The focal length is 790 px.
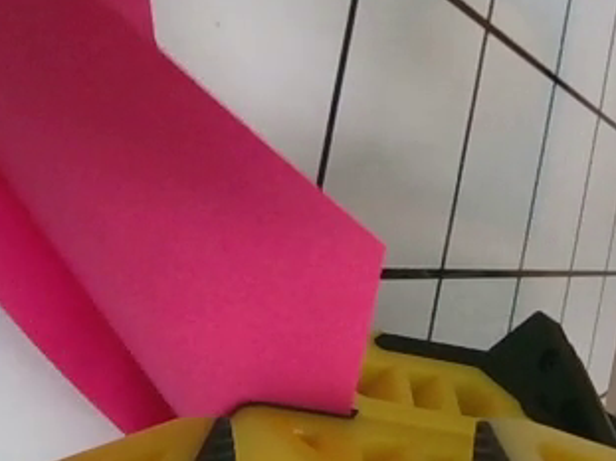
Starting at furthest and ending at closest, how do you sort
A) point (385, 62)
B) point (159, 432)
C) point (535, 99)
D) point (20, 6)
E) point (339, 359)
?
point (535, 99) → point (385, 62) → point (339, 359) → point (20, 6) → point (159, 432)

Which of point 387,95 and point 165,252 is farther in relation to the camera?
point 387,95

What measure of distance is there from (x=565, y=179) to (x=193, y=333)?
341 millimetres

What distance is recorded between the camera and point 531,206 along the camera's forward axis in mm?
392

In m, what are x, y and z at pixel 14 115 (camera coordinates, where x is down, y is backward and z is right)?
(-0.017, -0.118, -0.044)

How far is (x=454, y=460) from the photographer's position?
15.6 centimetres

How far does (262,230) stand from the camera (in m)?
0.124

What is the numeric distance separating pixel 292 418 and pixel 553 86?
28.9cm

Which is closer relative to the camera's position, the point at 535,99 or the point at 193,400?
the point at 193,400

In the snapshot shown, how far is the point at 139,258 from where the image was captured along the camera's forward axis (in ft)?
0.420

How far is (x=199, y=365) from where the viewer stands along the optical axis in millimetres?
142

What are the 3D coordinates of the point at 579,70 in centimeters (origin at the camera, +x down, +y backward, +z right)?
(-8.8, -41.8, 14.9)

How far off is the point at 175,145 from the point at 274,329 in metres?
0.038

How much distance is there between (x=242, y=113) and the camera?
190 millimetres

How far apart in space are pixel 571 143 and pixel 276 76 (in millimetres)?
280

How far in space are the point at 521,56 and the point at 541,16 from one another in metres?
0.029

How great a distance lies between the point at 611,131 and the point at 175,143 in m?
0.446

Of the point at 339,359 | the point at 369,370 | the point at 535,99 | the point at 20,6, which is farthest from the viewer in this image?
the point at 535,99

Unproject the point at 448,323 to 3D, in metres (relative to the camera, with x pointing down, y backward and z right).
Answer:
(0.038, -0.326, 0.058)

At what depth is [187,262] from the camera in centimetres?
12.8

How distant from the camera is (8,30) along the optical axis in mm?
112

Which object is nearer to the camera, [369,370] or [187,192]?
[187,192]

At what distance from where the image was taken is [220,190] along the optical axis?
0.120 m
